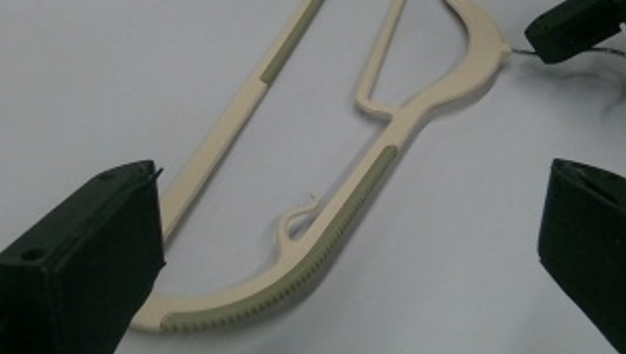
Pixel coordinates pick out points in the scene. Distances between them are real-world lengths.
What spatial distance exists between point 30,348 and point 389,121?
0.185m

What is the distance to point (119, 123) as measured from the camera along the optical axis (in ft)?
0.708

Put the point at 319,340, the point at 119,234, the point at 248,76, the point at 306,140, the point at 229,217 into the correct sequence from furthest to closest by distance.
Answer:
the point at 248,76 → the point at 306,140 → the point at 229,217 → the point at 319,340 → the point at 119,234

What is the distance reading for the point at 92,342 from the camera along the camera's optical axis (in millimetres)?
71

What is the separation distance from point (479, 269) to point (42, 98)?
220 millimetres

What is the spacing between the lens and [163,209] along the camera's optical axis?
0.610 feet

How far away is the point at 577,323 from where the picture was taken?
0.168 meters

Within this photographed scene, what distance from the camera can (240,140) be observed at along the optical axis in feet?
0.702

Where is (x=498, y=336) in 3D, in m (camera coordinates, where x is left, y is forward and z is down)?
(-0.066, 0.163, 0.056)

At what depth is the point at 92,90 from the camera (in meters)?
0.229

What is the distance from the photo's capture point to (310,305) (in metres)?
0.166

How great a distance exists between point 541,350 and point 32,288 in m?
0.162

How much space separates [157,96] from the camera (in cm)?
22.9

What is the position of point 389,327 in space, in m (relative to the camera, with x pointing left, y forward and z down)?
(-0.027, 0.163, 0.053)

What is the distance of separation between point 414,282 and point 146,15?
224 mm

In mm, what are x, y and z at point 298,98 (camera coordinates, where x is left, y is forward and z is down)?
(8, 235, -41)

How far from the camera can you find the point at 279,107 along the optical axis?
9.06 inches

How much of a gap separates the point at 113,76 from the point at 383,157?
0.149 m

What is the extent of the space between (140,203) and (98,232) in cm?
1.5

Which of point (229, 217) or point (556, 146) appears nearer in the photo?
point (229, 217)

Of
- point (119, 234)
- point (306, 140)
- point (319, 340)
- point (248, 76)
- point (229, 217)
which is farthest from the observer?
point (248, 76)

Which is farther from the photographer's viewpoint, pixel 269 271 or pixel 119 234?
pixel 269 271
